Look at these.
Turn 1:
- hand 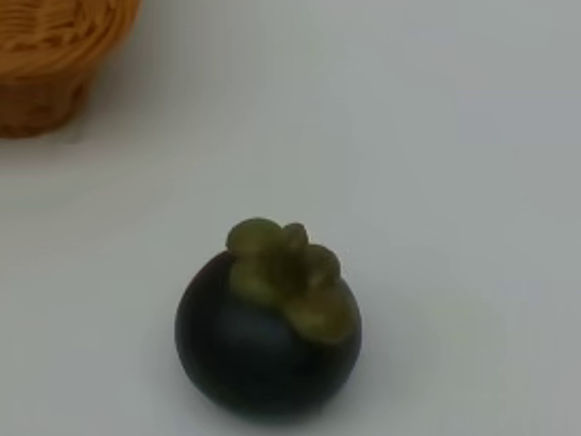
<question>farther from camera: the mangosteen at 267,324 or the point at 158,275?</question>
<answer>point at 158,275</answer>
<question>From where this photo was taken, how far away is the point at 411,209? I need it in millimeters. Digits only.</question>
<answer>504</answer>
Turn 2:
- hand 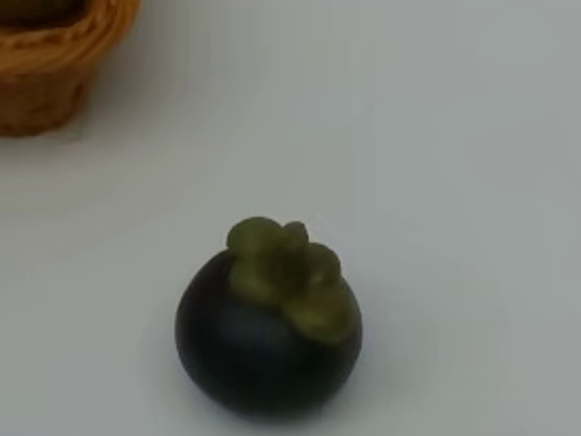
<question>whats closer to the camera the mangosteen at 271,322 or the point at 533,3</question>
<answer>mangosteen at 271,322</answer>
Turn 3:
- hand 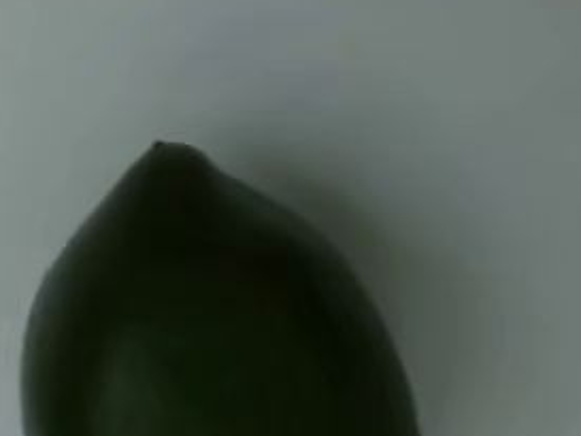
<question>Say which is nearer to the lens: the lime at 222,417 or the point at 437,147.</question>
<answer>lime at 222,417</answer>
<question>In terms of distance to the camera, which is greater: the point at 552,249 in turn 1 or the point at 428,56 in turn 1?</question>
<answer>point at 428,56 in turn 1</answer>
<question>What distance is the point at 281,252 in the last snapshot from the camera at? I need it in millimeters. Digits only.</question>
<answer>183</answer>
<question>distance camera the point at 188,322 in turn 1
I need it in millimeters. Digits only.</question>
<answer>420</answer>
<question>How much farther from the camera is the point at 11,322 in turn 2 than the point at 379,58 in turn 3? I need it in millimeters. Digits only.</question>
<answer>246</answer>
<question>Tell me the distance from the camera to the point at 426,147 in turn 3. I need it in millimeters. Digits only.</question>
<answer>222</answer>
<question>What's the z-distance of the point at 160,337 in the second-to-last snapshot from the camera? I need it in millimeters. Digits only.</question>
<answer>462</answer>
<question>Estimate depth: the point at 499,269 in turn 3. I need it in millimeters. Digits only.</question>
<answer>224</answer>
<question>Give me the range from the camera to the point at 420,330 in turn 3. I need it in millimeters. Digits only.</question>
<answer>226</answer>
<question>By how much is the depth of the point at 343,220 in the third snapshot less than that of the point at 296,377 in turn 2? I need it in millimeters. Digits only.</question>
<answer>183</answer>
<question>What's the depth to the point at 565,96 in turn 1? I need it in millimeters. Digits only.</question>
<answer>548</answer>
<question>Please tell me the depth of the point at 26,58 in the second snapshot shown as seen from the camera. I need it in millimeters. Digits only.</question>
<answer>475</answer>
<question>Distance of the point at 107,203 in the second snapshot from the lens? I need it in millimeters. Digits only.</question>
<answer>507</answer>
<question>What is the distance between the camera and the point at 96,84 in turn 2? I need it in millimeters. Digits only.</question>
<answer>555</answer>
